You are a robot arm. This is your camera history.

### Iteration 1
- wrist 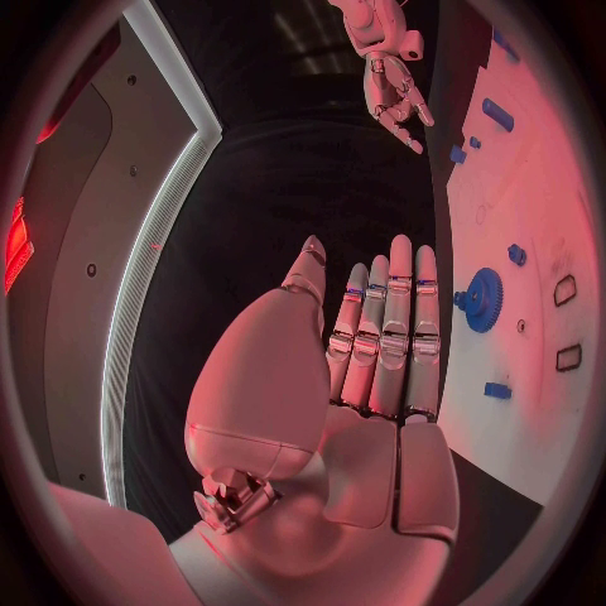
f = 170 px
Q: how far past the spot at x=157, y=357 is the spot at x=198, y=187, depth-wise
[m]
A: 0.244 m
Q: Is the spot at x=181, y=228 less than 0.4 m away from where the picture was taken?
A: no
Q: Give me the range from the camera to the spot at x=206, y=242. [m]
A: 0.826 m

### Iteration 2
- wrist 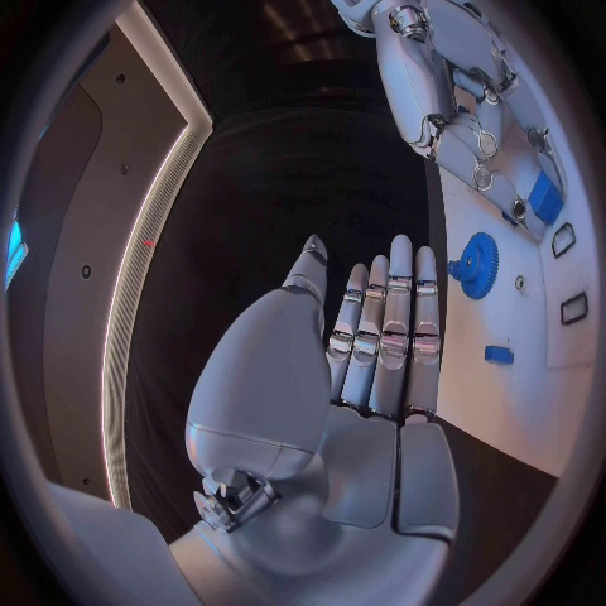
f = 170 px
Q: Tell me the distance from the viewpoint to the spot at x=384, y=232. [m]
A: 0.539 m

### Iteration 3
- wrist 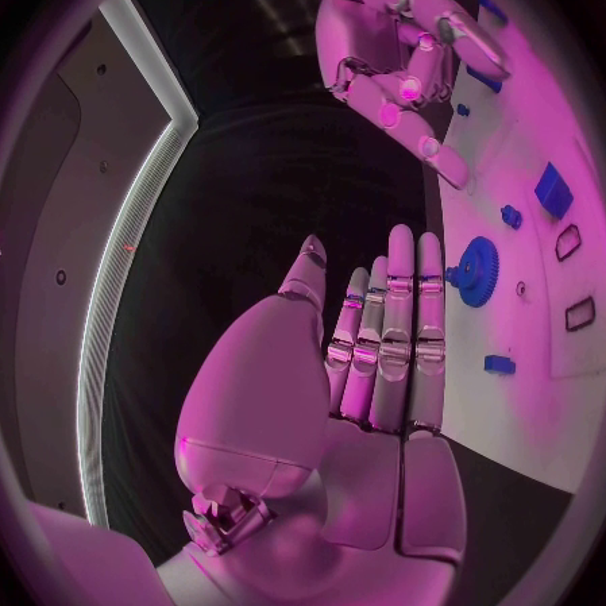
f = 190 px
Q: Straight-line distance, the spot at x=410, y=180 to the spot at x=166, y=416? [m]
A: 1.269 m
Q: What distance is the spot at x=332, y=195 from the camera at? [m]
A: 0.630 m
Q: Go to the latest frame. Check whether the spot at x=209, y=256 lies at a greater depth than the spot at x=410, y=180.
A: yes
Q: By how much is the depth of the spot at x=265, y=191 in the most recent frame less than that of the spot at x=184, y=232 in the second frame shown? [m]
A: 0.138 m
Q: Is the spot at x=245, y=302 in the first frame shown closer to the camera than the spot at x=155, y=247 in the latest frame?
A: yes
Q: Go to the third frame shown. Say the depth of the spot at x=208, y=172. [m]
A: 0.870 m
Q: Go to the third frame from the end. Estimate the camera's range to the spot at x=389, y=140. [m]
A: 0.653 m
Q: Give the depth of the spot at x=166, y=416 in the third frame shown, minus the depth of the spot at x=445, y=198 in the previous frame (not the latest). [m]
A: 0.385 m
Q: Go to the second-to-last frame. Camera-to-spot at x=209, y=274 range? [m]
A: 0.724 m
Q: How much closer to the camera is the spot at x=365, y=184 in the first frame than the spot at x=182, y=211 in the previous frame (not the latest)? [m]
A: 0.282 m
